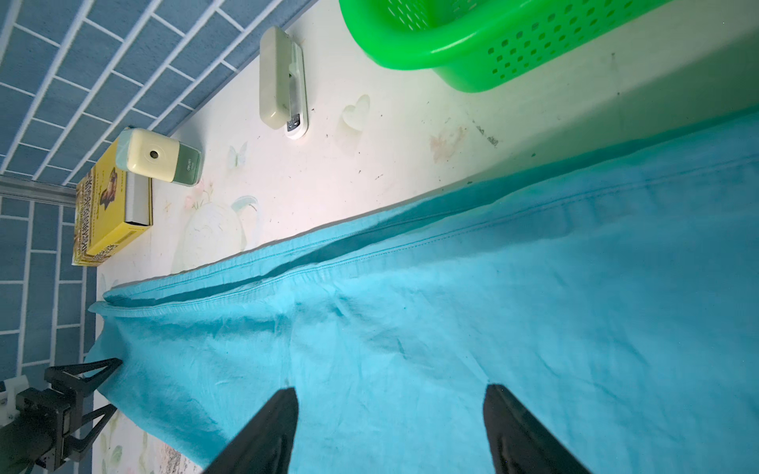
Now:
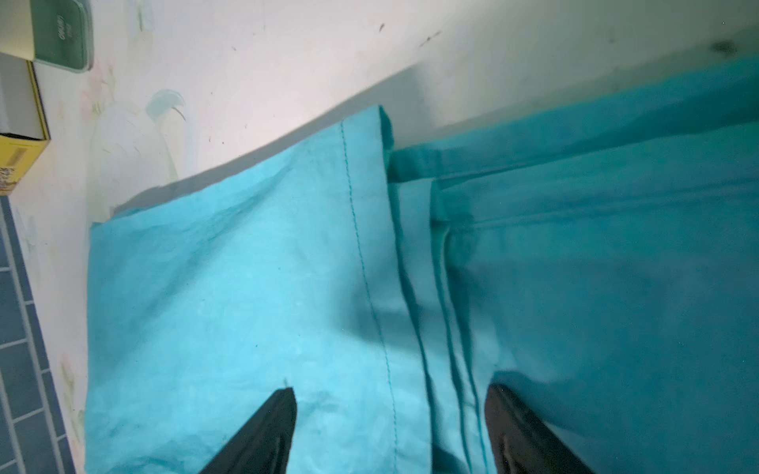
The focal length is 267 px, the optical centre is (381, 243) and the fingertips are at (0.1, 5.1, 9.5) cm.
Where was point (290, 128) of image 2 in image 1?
[320, 214]
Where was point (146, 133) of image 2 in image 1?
[229, 218]
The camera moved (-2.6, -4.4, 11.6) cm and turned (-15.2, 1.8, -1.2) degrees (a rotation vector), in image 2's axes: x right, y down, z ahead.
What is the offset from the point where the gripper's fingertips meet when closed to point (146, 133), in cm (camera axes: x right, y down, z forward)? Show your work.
Match in image 1: (229, 218)
Lens distortion: small
Corrected for the turn = (229, 218) rotated by (15.2, -1.8, 1.2) degrees = (209, 138)
Disparity in x = 209 − 146 = 63 px
Pixels from centre = 209 − 381 = -172 px
Depth = (focal length × move right − pixels from centre × move ahead) / disparity = (267 × (-2.6) − (-172) × 11.6) / 63 = (-694.2 − (-1995.2)) / 63 = 1301 / 63 = 20.7 cm
Right of the camera ≈ -18.3 cm
Down from the camera ≈ -8.0 cm
Offset = (right, down, depth) − fingertips = (-18.3, -8.0, 20.7) − (0.1, 5.1, 9.5) = (-18.4, -13.1, 11.2) cm
Between the fingers? no
